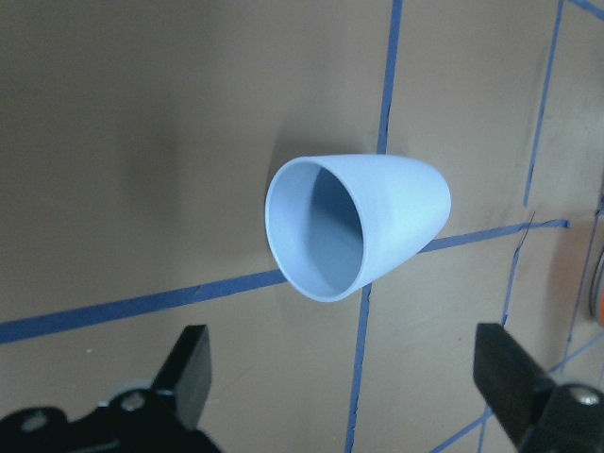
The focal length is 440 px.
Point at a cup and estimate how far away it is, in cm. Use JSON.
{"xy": [360, 198], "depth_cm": 21.5}
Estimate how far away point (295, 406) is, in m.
0.32
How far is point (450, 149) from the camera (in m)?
0.37
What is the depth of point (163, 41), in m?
0.21
